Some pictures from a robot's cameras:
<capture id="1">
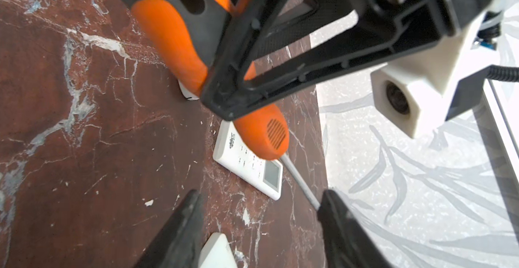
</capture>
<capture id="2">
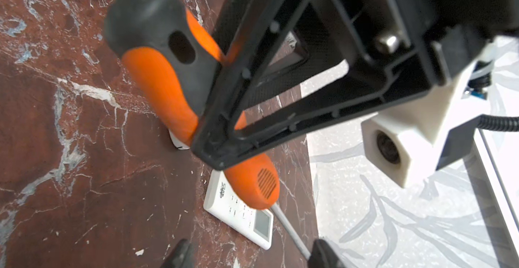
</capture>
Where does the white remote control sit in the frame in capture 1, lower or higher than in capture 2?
higher

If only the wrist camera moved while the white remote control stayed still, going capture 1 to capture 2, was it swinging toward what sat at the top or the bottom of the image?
the top

